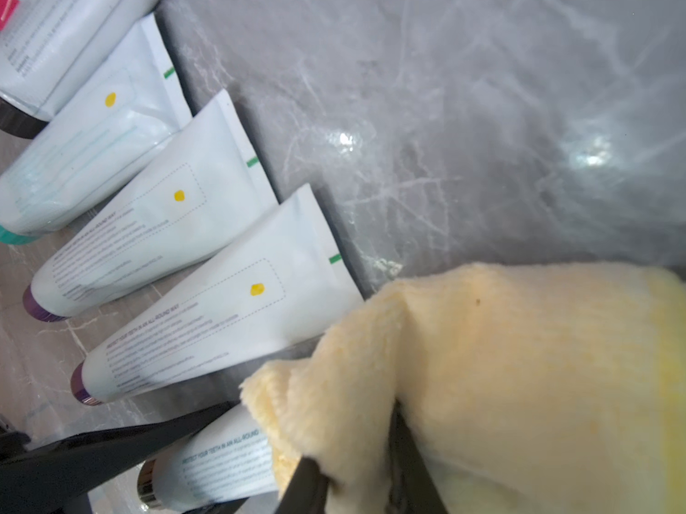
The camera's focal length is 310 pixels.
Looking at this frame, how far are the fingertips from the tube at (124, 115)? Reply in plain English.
From the fingertips, the distance to the tube at (124, 115) comes to 15.2 cm.
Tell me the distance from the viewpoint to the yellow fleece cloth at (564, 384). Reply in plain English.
The z-distance from the camera to the yellow fleece cloth is 7.0 cm.
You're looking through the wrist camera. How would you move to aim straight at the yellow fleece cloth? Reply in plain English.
Aiming the tool tip at the yellow fleece cloth without moving forward requires 4.5 cm right and 3.3 cm up.
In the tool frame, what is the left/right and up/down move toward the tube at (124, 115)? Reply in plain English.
To line the gripper up with the tube at (124, 115) in its own frame, it should move 10.3 cm left and 7.9 cm up.
